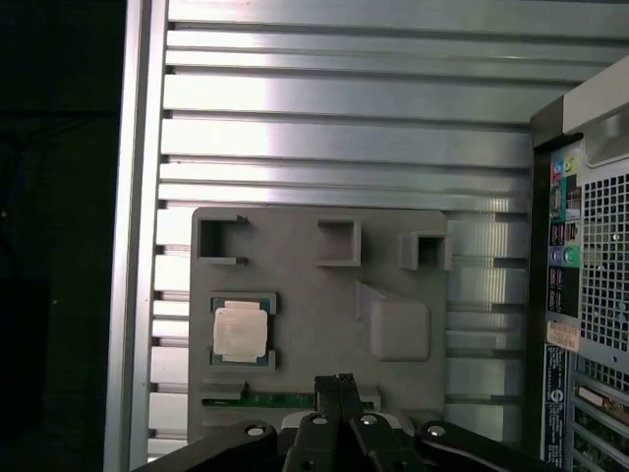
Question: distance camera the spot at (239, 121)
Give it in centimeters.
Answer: 34 centimeters

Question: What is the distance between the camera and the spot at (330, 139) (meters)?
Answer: 0.34 meters

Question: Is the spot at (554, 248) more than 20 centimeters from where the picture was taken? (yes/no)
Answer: yes

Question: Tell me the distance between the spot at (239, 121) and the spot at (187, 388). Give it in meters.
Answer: 0.24 meters

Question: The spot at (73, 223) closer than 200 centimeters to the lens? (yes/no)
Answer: yes

